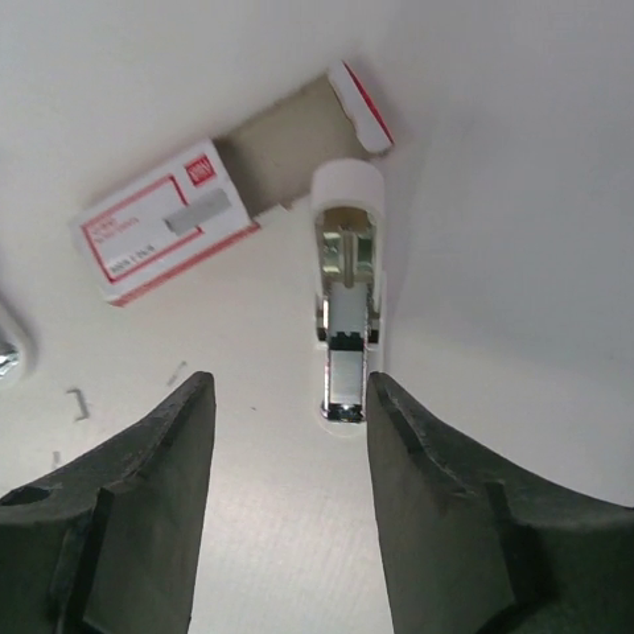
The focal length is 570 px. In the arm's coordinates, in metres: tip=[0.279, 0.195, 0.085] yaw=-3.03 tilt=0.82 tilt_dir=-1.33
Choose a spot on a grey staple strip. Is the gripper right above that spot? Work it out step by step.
Grey staple strip: pixel (201, 211)
Going straight down, the gripper lands at: (318, 344)
Offset right in the image ≈ -0.044 m
Offset up in the image ≈ 0.052 m
Image right, in the arm's axes = (cos(yaw), sin(yaw)) = (cos(-3.03), sin(-3.03)) = (-0.994, -0.111)
Image up, in the arm's axes = (-sin(yaw), cos(yaw)) = (0.111, -0.994)
Move = offset right · image right + offset up · image up = -0.044 · (-0.994, -0.111) + 0.052 · (0.111, -0.994) = (0.050, -0.047) m
Target = tip + move = (0.279, 0.195) + (0.050, -0.047) = (0.329, 0.148) m
Length of the move = √(0.050² + (-0.047)²) = 0.069 m
Lined up (within 0.02 m)? 0.069 ≥ 0.02, so no
